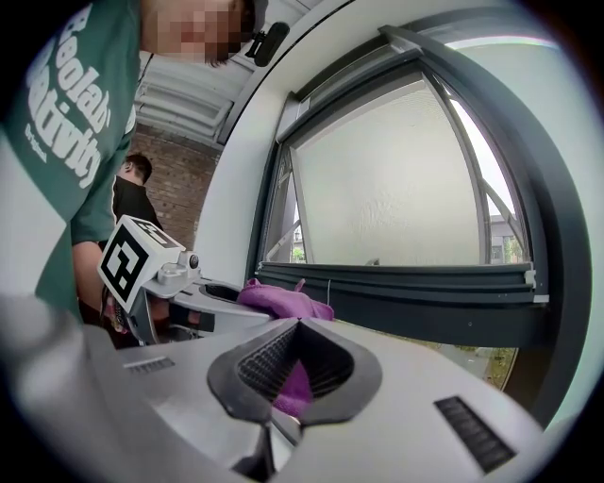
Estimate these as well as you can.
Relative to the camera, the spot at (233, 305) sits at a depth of 4.8 inches.
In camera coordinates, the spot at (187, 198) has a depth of 50.8 inches.
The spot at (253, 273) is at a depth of 24.8 inches.
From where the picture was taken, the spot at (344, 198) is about 21.5 inches away.
